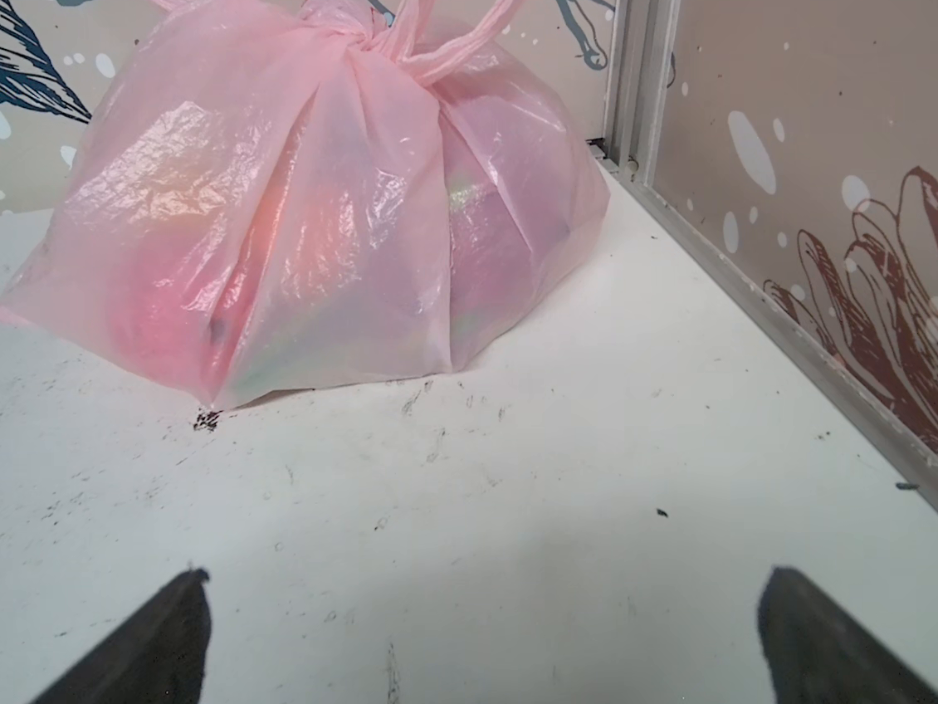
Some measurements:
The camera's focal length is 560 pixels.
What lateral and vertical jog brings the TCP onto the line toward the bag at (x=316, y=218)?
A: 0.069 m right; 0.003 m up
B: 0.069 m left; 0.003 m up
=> B
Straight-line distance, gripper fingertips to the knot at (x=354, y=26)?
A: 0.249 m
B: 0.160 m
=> A
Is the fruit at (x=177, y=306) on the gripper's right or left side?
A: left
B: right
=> A
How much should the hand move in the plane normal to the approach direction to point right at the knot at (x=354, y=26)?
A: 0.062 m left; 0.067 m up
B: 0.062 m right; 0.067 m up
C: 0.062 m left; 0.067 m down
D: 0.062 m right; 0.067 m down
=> A
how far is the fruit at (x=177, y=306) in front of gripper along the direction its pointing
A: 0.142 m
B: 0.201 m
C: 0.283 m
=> A
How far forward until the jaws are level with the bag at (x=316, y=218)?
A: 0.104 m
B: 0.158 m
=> B
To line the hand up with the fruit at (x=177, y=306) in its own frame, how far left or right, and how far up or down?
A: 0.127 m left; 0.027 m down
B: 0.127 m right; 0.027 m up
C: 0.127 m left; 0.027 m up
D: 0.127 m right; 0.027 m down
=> A
